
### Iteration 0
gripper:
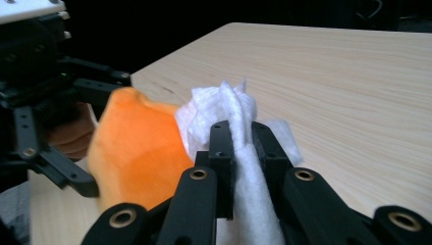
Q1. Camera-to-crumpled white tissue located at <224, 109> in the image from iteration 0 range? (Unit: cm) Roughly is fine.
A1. 11 centimeters


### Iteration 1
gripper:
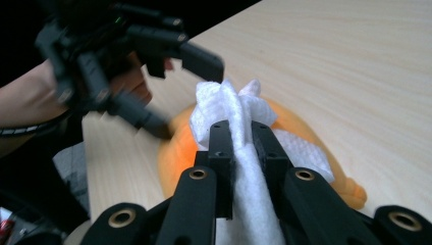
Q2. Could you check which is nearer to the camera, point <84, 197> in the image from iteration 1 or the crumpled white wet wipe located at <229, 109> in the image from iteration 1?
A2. the crumpled white wet wipe located at <229, 109> in the image from iteration 1

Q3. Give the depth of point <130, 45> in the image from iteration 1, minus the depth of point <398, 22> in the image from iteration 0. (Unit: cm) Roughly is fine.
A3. -116 centimeters

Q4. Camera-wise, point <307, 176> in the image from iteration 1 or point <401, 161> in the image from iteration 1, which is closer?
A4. point <307, 176> in the image from iteration 1

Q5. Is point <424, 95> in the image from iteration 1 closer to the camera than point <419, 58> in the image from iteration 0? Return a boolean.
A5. true

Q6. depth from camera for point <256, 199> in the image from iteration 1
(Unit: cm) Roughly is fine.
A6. 7 centimeters

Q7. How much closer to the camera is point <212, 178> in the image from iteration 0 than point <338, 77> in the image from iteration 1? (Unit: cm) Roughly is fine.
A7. 22 centimeters

